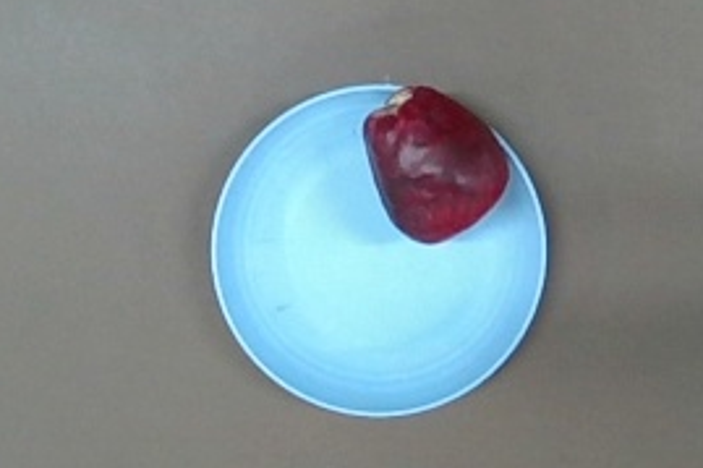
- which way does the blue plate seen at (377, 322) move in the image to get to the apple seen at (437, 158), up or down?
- Up.
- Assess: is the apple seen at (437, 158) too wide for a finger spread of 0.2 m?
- No.
